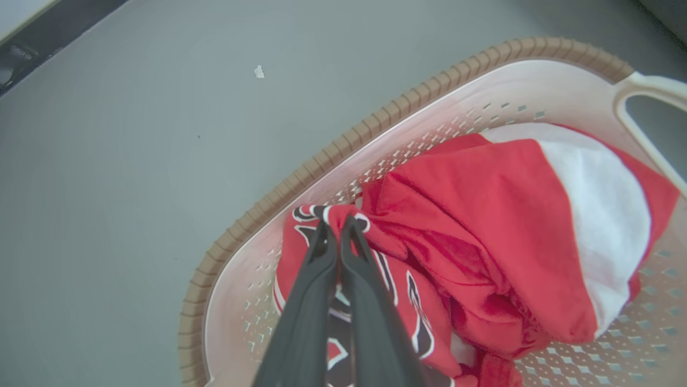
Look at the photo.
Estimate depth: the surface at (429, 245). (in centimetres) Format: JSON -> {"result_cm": 15.0}
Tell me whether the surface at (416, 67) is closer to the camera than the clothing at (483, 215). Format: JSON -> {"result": false}
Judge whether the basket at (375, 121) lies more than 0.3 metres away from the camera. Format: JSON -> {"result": false}
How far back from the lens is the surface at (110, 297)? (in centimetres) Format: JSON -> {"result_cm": 26.9}
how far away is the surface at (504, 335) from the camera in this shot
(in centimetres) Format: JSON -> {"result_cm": 16.8}
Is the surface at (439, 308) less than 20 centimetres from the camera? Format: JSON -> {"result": true}
